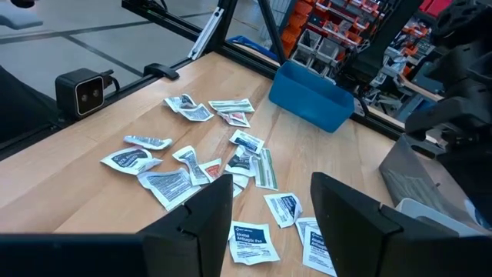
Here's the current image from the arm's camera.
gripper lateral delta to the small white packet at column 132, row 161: 142 mm left
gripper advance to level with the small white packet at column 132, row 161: 161 mm
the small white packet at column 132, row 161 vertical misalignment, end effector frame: 68 mm down
